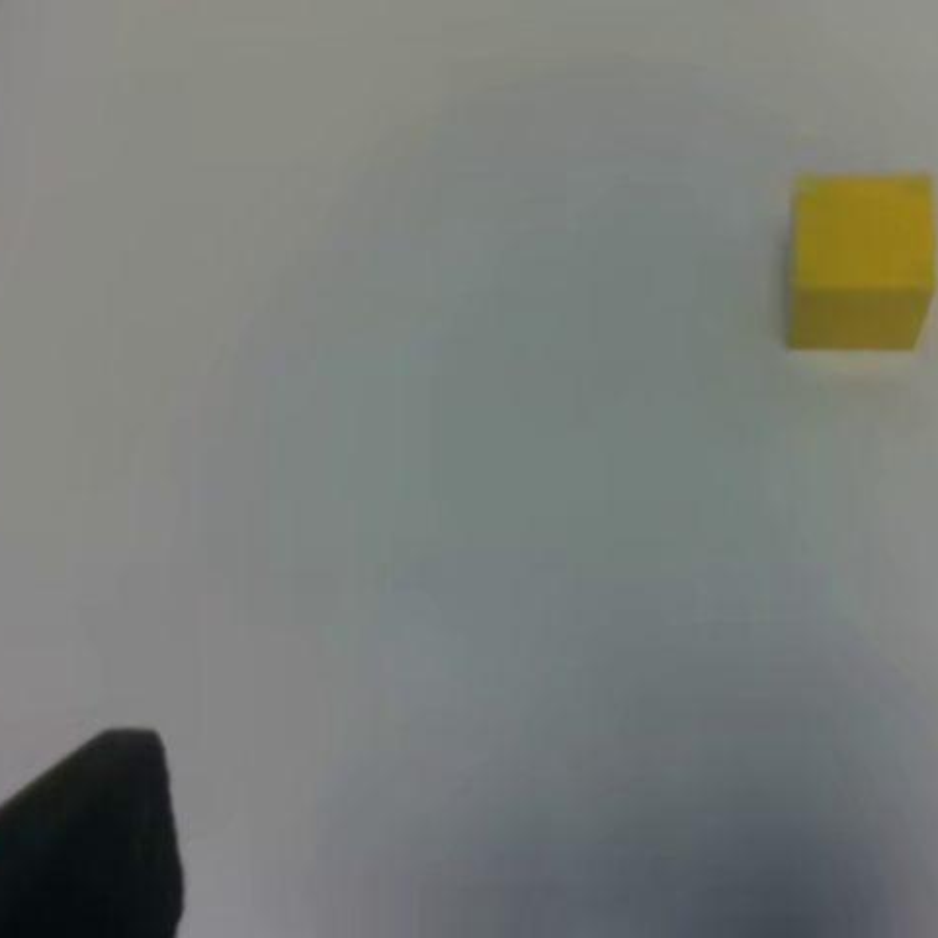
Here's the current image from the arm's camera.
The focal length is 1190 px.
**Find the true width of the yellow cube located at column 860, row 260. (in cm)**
4.1 cm

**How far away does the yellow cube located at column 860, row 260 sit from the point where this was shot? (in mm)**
352 mm

